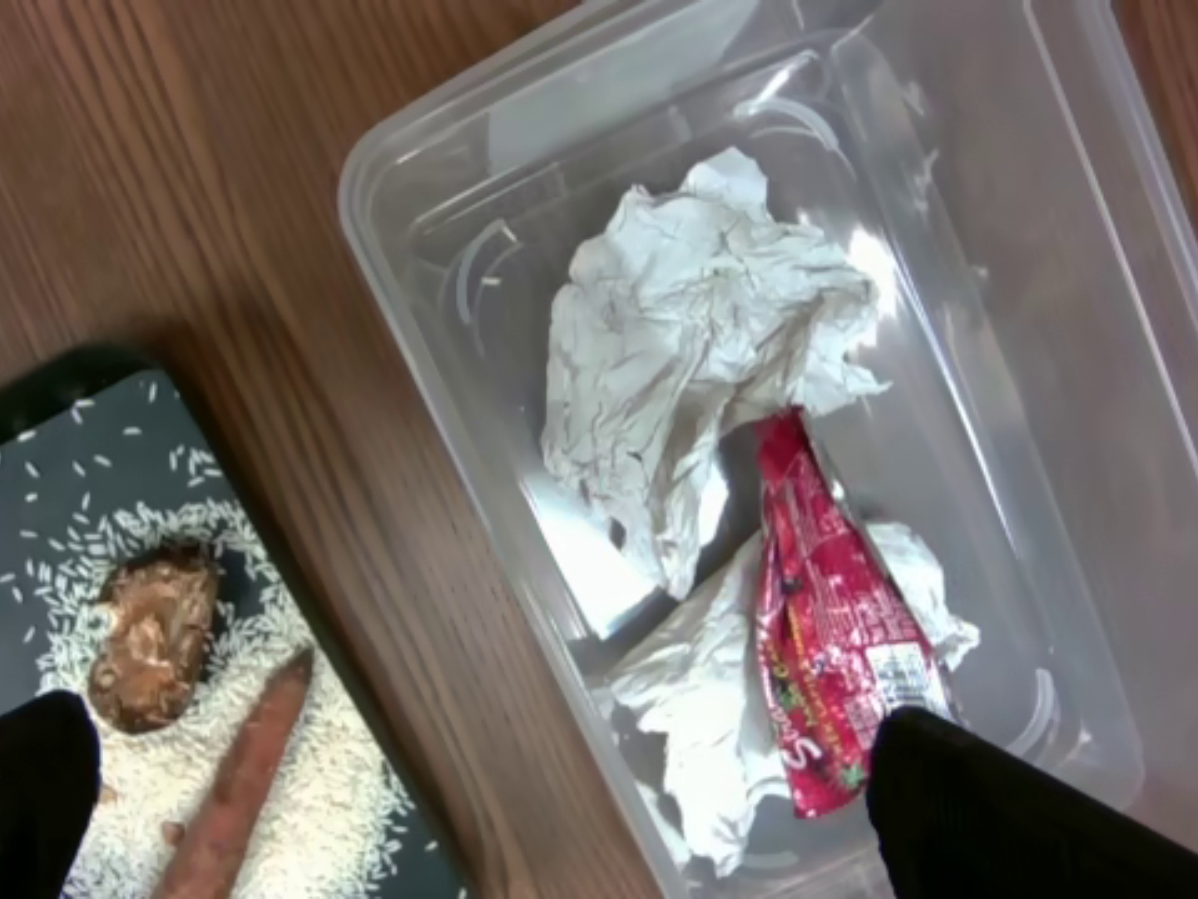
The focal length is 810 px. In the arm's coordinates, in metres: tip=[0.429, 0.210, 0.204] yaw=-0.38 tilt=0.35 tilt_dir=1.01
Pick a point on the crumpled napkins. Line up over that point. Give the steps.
Crumpled napkins: at (687, 350)
Where the gripper would land: (446, 478)
Gap right in the picture: about 0.083 m
Gap up in the picture: about 0.048 m
Picture right, in the arm's axes = (cos(yaw), sin(yaw)) = (cos(-0.38), sin(-0.38)) = (0.929, -0.371)
Picture up, in the arm's axes = (-sin(yaw), cos(yaw)) = (0.371, 0.929)
Move = gap right * picture right + gap up * picture up = 0.083 * (0.929, -0.371) + 0.048 * (0.371, 0.929) = (0.095, 0.014) m
Goal = tip + move = (0.429, 0.210) + (0.095, 0.014) = (0.524, 0.224) m
Distance to move = sqrt(0.095^2 + 0.014^2) = 0.096 m
Lined up already (within 0.02 m)? 0.096 >= 0.02, so no
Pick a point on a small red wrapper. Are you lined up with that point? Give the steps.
Small red wrapper: at (822, 635)
Where the gripper would land: (446, 478)
Gap right in the picture: about 0.125 m
Gap up in the picture: about -0.047 m
Picture right, in the arm's axes = (cos(yaw), sin(yaw)) = (cos(-0.38), sin(-0.38)) = (0.929, -0.371)
Picture up, in the arm's axes = (-sin(yaw), cos(yaw)) = (0.371, 0.929)
Move = gap right * picture right + gap up * picture up = 0.125 * (0.929, -0.371) + (-0.047) * (0.371, 0.929) = (0.099, -0.090) m
Goal = tip + move = (0.429, 0.210) + (0.099, -0.090) = (0.528, 0.120) m
Distance to move = sqrt(0.099^2 + (-0.090)^2) = 0.134 m
Lined up (within 0.02 m)? 0.134 >= 0.02, so no
